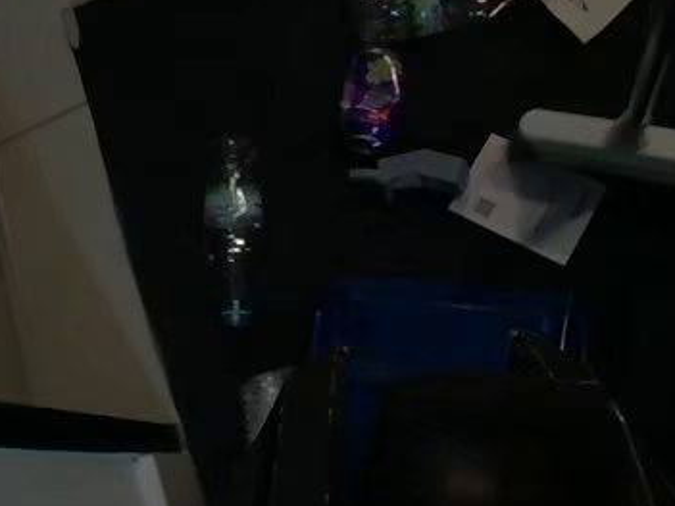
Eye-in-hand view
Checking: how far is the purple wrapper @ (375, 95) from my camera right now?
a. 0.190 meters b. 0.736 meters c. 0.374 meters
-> b.
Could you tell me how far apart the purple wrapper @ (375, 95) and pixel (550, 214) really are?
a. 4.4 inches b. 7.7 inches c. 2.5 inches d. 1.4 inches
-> b.
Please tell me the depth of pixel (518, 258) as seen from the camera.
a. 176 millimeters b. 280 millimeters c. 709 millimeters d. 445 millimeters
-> c.
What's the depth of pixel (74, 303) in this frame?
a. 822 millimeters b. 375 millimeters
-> a.
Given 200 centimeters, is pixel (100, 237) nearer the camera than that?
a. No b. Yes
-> b.
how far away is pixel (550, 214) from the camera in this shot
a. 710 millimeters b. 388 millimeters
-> a.
